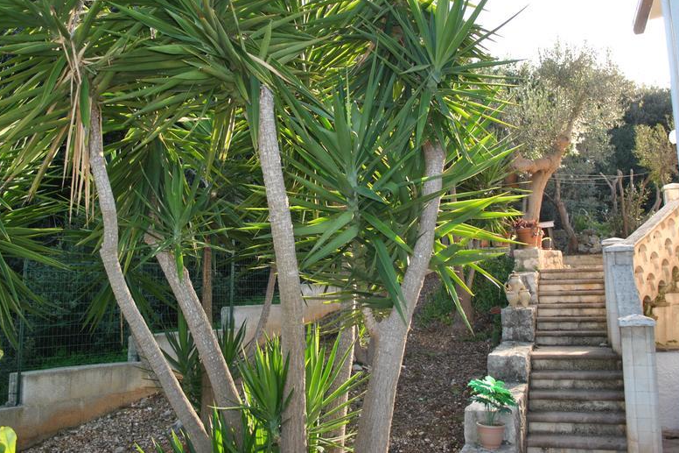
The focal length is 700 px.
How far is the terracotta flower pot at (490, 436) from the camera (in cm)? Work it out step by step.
Endpoints: (477, 436), (504, 436)
True size ≈ 26.4 cm
Size in pixels = 504 - 477 = 27 px
Distance from the camera = focal length * true size / size in pixels = 700 * 26.4 / 27 = 684.4 cm
